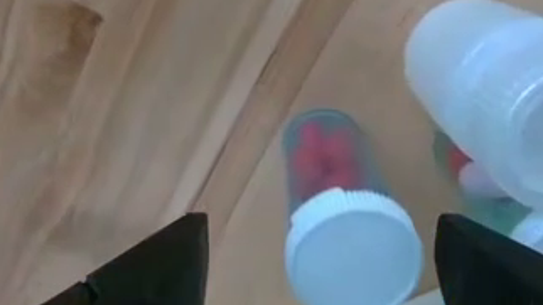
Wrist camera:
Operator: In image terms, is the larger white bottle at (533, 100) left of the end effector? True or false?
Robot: false
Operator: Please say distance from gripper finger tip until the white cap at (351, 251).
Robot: ~0.5 centimetres
